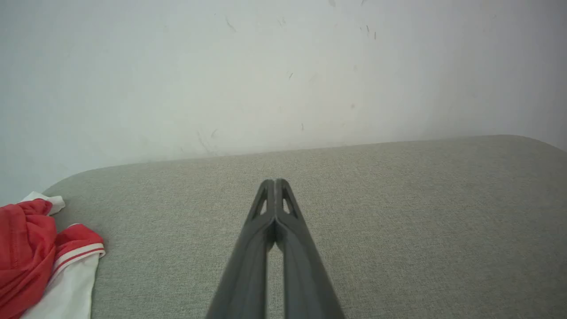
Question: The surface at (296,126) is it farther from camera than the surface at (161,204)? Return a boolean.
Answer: true

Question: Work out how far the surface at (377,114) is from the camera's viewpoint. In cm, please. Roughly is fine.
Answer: Close to 56 cm.

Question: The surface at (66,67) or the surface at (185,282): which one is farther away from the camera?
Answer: I think the surface at (66,67).

